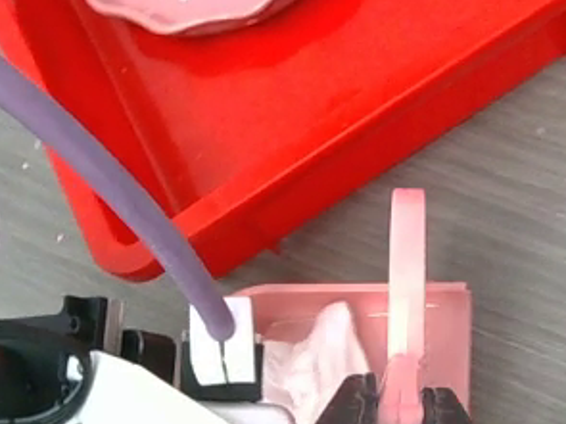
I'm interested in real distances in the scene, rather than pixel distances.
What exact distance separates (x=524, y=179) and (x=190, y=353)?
220mm

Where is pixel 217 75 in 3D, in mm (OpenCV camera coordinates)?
(-34, -74, 444)

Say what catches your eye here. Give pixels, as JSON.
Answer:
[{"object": "pan", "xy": [407, 263]}]

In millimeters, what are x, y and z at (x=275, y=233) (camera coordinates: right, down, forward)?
(-3, 11, 381)

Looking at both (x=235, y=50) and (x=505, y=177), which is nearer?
(x=505, y=177)

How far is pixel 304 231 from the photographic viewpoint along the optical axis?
393 mm

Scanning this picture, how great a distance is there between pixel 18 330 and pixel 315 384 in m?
0.13

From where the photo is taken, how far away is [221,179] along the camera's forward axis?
16.48 inches

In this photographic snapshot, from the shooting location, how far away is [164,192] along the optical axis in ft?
1.39

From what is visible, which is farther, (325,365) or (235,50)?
(235,50)

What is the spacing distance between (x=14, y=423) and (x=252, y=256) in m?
0.18

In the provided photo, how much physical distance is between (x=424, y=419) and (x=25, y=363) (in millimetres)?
163

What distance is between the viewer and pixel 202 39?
457 millimetres

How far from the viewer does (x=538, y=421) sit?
31.5 cm

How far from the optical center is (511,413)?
320 mm

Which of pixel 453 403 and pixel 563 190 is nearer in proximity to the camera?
pixel 453 403

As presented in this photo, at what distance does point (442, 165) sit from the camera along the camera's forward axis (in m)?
0.38

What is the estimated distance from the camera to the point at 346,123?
1.034 feet
